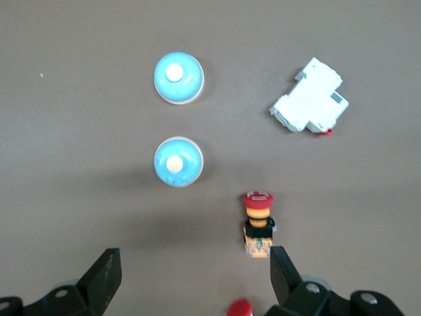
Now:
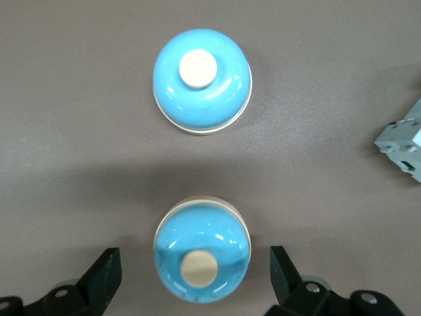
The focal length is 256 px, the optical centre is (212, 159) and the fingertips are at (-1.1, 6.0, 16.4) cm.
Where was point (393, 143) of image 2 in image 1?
[276, 110]
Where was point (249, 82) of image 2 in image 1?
[201, 77]
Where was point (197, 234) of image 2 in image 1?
[174, 151]
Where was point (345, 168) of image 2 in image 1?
[254, 123]
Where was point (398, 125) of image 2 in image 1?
[278, 101]
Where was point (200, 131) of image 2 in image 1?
[177, 103]
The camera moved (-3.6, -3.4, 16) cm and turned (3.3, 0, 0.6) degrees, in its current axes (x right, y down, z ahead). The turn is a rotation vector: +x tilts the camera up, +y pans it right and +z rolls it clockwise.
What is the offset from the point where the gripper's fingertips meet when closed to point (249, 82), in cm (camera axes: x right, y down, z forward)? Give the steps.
In image 1: (201, 77)
Lens distortion: small
Without the rotation = (201, 77) rotated by (-3.3, 0, -0.6) degrees = (200, 93)
Disparity in x = 200 - 249 = -49 px
Pixels from centre = 200 - 212 = -12 px
Depth = (focal length * move right - pixels from centre * move ahead) / disparity = (256 * (-3.6) - (-12) * 16) / (-49) = (-921.6 - (-192)) / (-49) = -729.6 / (-49) = 14.9 cm
Right of the camera = (x - centre x) * depth / focal length = (249 - 212) * 14.9 / 256 = 2.2 cm
Down from the camera = (y - centre y) * depth / focal length = (82 - 159) * 14.9 / 256 = -4.5 cm
From the fingertips = (right, down, depth) - fingertips = (2.2, -4.5, 14.9) - (-1.1, 6.0, 16.4) = (3.3, -10.5, -1.5) cm
If I closed now, would that point be between the fingertips? no
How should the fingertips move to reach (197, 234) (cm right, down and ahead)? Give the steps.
In image 1: (174, 151)
Lens distortion: small
Without the rotation = (174, 151) rotated by (-3.3, 0, -0.6) degrees = (174, 166)
Disparity in y = 166 - 234 = -68 px
Pixels from centre = 166 - 159 = 7 px
Depth = (focal length * move down - pixels from centre * move ahead) / disparity = (256 * (-3.4) - 7 * 16) / (-68) = (-870.4 - 112) / (-68) = -982.4 / (-68) = 14.4 cm
Right of the camera = (x - centre x) * depth / focal length = (197 - 212) * 14.4 / 256 = -0.8 cm
Down from the camera = (y - centre y) * depth / focal length = (234 - 159) * 14.4 / 256 = 4.2 cm
From the fingertips = (right, down, depth) - fingertips = (-0.8, 4.2, 14.4) - (-1.1, 6.0, 16.4) = (0.3, -1.8, -2.0) cm
If I closed now, would that point be between the fingertips? no
